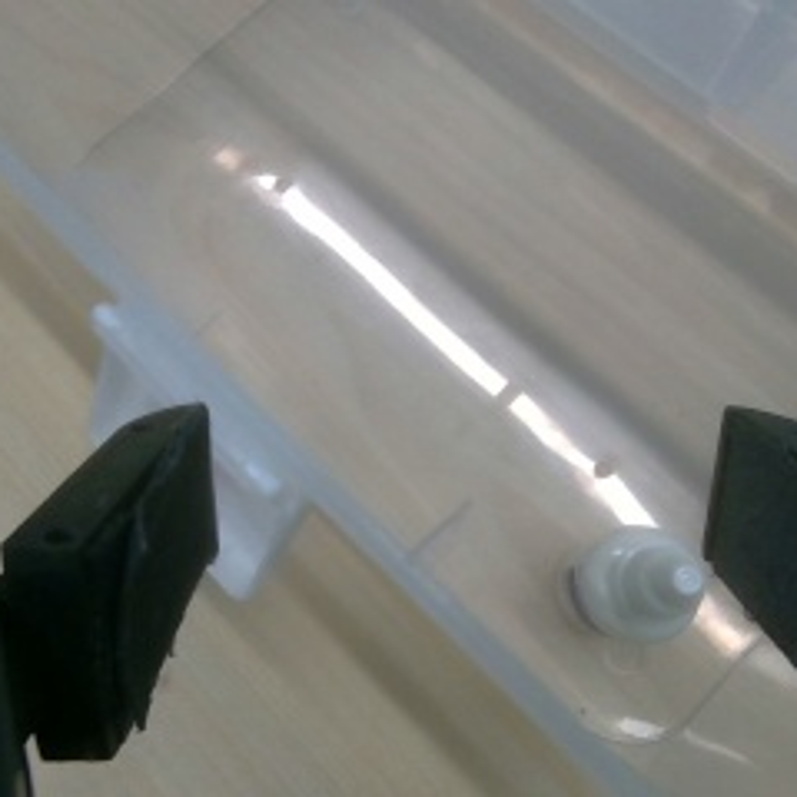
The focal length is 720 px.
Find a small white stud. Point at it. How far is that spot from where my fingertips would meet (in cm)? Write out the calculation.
Where the fingertips would meet: at (451, 440), depth ≈ 11.2 cm
Small white stud: at (639, 586), depth ≈ 23.9 cm
Ahead = object depth - fingertip depth = 23.9 - 11.2 = 12.7 cm
Right of the fingertips ≈ 7.3 cm
Down from the fingertips ≈ 5.6 cm
Total distance = √(ahead² + right² + down²) = √(12.7² + 7.3² + 5.6²) = 15.7 cm
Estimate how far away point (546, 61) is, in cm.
29.3
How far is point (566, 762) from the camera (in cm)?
22.8
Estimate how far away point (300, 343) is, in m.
0.27
